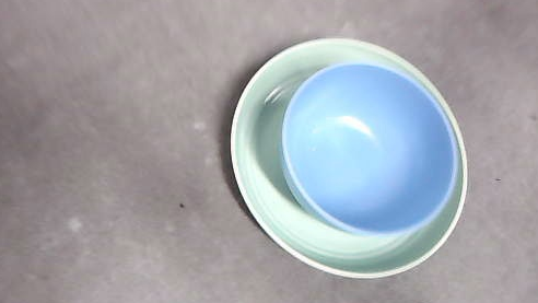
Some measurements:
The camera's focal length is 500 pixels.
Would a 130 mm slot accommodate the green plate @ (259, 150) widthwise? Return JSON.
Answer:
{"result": false}
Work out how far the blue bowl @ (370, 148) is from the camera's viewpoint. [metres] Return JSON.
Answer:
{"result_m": 0.427}
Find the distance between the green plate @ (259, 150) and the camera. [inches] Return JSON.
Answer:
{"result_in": 16.0}
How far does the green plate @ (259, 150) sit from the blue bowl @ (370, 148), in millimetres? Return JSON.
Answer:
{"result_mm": 98}
